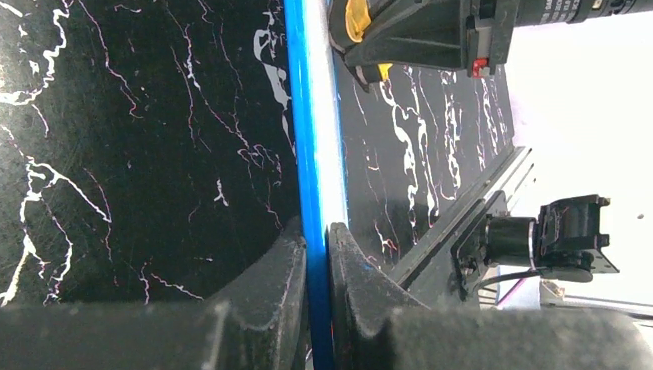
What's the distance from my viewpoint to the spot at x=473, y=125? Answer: Roughly 56.7 centimeters.
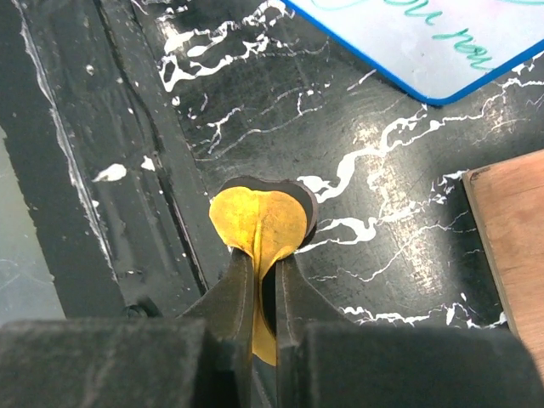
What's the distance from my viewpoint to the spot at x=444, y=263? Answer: Roughly 26.4 centimeters.
